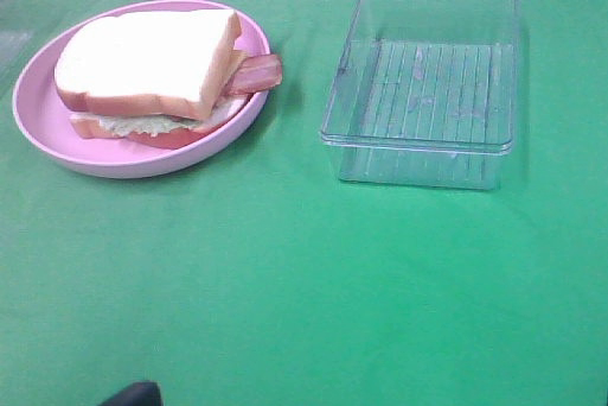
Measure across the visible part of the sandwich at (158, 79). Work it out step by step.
Physical size: about 16.7 cm
Edge pixels: (55, 82), (281, 76)
Apparent size = sqrt((281 - 55)^2 + (82 - 76)^2) = 226 px
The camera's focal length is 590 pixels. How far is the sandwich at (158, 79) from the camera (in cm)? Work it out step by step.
Depth = focal length * physical size / apparent size = 590 * 16.7 / 226 = 43.6 cm
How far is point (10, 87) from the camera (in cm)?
51.8
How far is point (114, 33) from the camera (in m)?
0.468
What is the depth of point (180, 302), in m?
0.380
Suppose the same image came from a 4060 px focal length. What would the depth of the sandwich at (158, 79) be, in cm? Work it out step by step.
Depth = focal length * physical size / apparent size = 4060 * 16.7 / 226 = 300.0 cm
